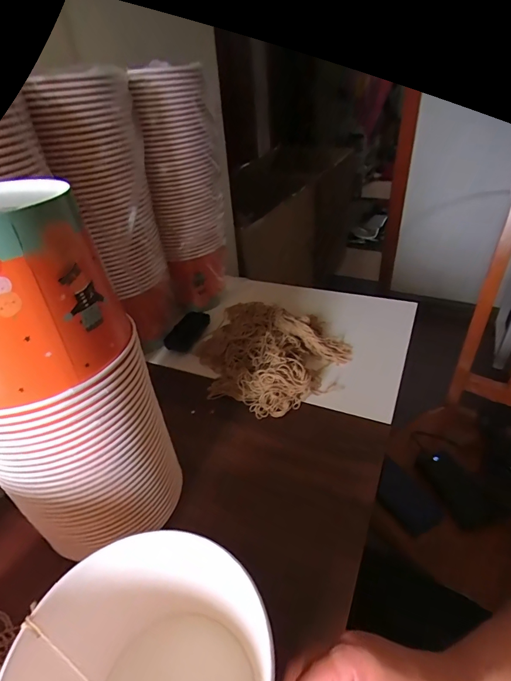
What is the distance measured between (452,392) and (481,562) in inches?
17.80

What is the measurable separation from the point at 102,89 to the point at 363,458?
0.579 metres

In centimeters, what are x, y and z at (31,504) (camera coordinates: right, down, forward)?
(-22.1, 16.2, 37.4)

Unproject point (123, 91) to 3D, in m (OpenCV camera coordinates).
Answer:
(-0.171, -0.323, 0.492)

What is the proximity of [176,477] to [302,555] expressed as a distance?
0.566 ft

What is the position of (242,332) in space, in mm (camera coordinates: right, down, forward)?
(-23, -14, 671)

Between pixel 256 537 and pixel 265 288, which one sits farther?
pixel 265 288

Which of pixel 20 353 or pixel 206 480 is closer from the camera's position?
pixel 20 353

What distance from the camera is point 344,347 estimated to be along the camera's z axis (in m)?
0.683

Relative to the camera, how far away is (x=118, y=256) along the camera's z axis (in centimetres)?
55.5

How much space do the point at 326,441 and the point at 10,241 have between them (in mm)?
441

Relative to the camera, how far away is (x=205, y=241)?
2.396ft

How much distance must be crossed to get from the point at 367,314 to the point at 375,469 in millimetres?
481

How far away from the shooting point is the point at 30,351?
10.67 inches

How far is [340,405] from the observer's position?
1.897 ft

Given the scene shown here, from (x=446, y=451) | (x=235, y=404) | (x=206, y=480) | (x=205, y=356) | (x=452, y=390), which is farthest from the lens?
(x=452, y=390)

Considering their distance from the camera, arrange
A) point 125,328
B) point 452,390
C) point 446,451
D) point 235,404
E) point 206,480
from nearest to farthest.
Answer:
point 125,328
point 206,480
point 235,404
point 446,451
point 452,390

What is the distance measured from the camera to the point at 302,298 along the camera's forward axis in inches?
35.88

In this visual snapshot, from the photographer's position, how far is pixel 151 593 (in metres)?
0.319

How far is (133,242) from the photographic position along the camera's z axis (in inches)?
22.49

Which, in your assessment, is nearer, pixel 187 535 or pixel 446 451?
pixel 187 535

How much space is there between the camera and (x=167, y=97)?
0.564m

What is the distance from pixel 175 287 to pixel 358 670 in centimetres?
60.5
